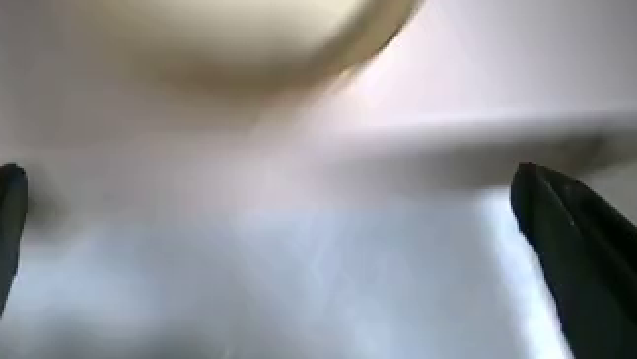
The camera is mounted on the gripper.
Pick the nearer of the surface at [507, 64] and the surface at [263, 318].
The surface at [507, 64], I think.
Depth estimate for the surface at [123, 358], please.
It's about 670 mm away.
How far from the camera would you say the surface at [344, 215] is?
Maybe 684 mm.
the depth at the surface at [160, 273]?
The surface at [160, 273] sits about 680 mm away.
